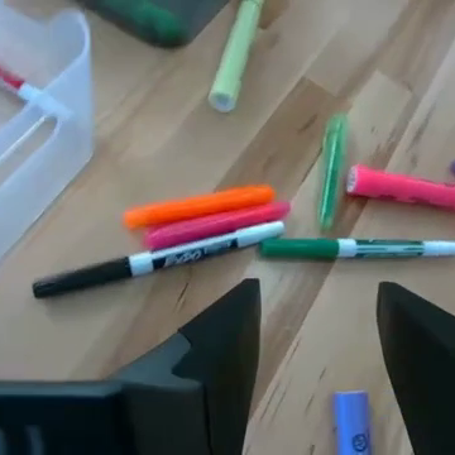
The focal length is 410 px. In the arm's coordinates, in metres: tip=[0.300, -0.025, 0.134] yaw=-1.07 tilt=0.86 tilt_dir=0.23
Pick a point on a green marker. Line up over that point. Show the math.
Green marker: at (360, 248)
Spot straight below the gripper: (239, 372)
Gap right in the picture ≈ 0.069 m
Gap up in the picture ≈ 0.074 m
Picture right, in the arm's axes = (cos(yaw), sin(yaw)) = (cos(-1.07), sin(-1.07)) = (0.480, -0.877)
Picture up, in the arm's axes = (-sin(yaw), cos(yaw)) = (0.877, 0.480)
Move = gap right × picture right + gap up × picture up = 0.069 × (0.480, -0.877) + 0.074 × (0.877, 0.480) = (0.098, -0.025) m
Target = tip + move = (0.300, -0.025) + (0.098, -0.025) = (0.398, -0.050) m
Length of the move = √(0.098² + (-0.025)²) = 0.101 m
Lined up to begin with (within 0.02 m)? 0.101 ≥ 0.02, so no
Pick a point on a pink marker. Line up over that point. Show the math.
Pink marker: at (426, 191)
Spot straight below the gripper: (239, 372)
Gap right in the picture ≈ 0.116 m
Gap up in the picture ≈ 0.118 m
Picture right, in the arm's axes = (cos(yaw), sin(yaw)) = (cos(-1.07), sin(-1.07)) = (0.480, -0.877)
Picture up, in the arm's axes = (-sin(yaw), cos(yaw)) = (0.877, 0.480)
Move = gap right × picture right + gap up × picture up = 0.116 × (0.480, -0.877) + 0.118 × (0.877, 0.480) = (0.159, -0.045) m
Target = tip + move = (0.300, -0.025) + (0.159, -0.045) = (0.459, -0.070) m
Length of the move = √(0.159² + (-0.045)²) = 0.165 m
Lined up to begin with (within 0.02 m)? 0.165 ≥ 0.02, so no
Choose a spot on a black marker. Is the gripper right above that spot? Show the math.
Black marker: at (156, 263)
Spot straight below the gripper: (239, 372)
Gap right in the picture ≈ -0.051 m
Gap up in the picture ≈ 0.053 m
Picture right, in the arm's axes = (cos(yaw), sin(yaw)) = (cos(-1.07), sin(-1.07)) = (0.480, -0.877)
Picture up, in the arm's axes = (-sin(yaw), cos(yaw)) = (0.877, 0.480)
Move = gap right × picture right + gap up × picture up = -0.051 × (0.480, -0.877) + 0.053 × (0.877, 0.480) = (0.022, 0.070) m
Target = tip + move = (0.300, -0.025) + (0.022, 0.070) = (0.322, 0.045) m
Length of the move = √(0.022² + 0.070²) = 0.073 m
Lined up (within 0.02 m)? 0.073 ≥ 0.02, so no
